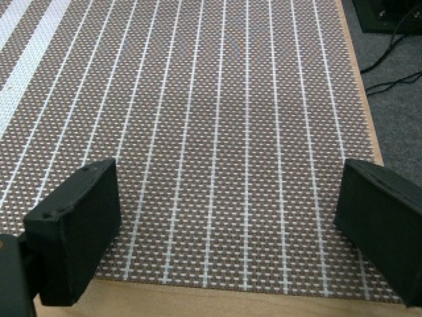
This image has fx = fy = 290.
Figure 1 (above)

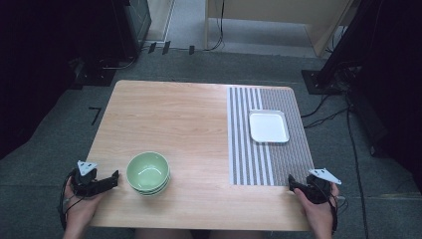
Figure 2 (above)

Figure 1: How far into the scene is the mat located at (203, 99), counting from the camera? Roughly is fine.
13 cm.

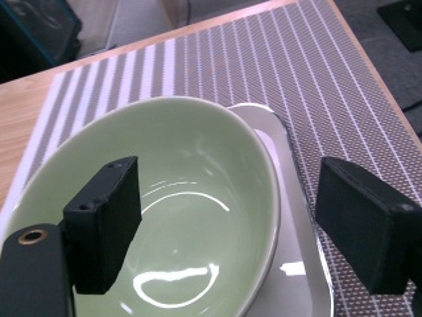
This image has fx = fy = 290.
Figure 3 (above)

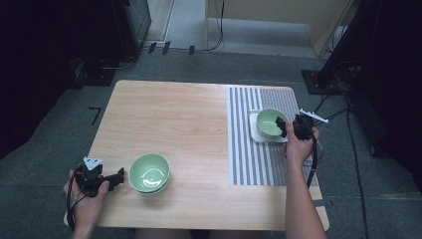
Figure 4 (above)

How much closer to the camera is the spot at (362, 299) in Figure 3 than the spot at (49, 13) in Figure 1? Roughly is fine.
2 cm.

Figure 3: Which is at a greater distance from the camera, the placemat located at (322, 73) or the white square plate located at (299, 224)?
The placemat.

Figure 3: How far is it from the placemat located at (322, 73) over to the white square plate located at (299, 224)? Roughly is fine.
12 cm.

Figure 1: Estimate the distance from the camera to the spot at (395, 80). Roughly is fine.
104 cm.

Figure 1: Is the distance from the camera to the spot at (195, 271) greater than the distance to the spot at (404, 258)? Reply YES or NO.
YES.

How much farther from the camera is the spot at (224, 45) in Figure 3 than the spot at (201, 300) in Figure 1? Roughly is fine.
18 cm.

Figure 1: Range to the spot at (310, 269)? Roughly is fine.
9 cm.

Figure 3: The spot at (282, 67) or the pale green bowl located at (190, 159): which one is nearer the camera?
The pale green bowl located at (190, 159).

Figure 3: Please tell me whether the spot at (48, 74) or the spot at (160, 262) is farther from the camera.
The spot at (48, 74).

